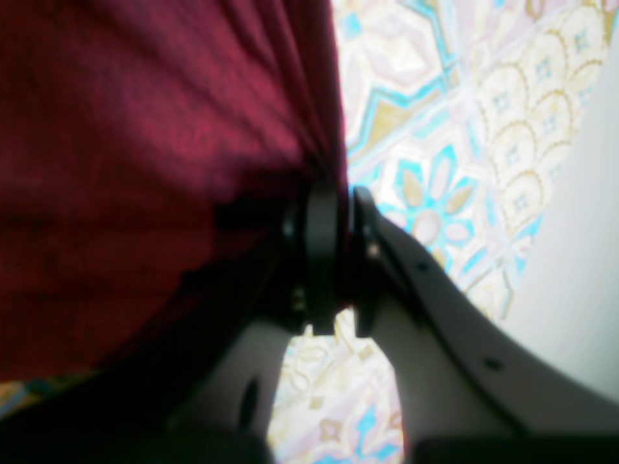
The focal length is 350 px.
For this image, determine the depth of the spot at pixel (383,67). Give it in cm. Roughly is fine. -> The camera is 13 cm from the spot at pixel (383,67).
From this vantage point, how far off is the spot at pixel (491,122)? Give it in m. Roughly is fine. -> 0.16 m.
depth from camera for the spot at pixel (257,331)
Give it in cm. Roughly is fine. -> It's about 7 cm away.
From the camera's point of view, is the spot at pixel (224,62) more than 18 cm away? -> Nope.
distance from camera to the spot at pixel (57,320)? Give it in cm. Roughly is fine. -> Its depth is about 11 cm.
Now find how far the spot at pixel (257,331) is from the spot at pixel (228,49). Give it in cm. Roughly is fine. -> The distance is about 8 cm.
